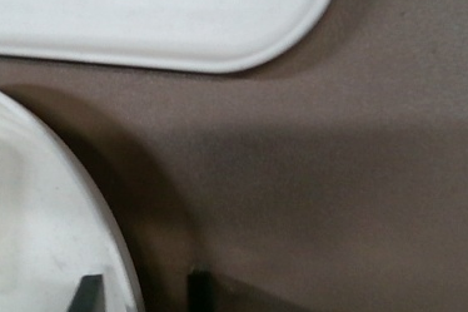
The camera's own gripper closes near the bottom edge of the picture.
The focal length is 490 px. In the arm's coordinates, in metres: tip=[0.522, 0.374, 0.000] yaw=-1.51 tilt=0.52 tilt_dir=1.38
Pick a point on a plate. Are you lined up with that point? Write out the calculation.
Plate: pixel (54, 233)
Where the gripper would land: (143, 302)
Offset right in the picture ≈ -0.039 m
Offset up in the picture ≈ 0.020 m
Picture right, in the arm's axes = (cos(yaw), sin(yaw)) = (cos(-1.51), sin(-1.51)) = (0.061, -0.998)
Picture up, in the arm's axes = (-sin(yaw), cos(yaw)) = (0.998, 0.061)
Move = offset right · picture right + offset up · picture up = -0.039 · (0.061, -0.998) + 0.020 · (0.998, 0.061) = (0.018, 0.040) m
Goal = tip + move = (0.522, 0.374) + (0.018, 0.040) = (0.540, 0.414) m
Distance to move = √(0.018² + 0.040²) = 0.044 m
Lined up (within 0.02 m)? 0.044 ≥ 0.02, so no
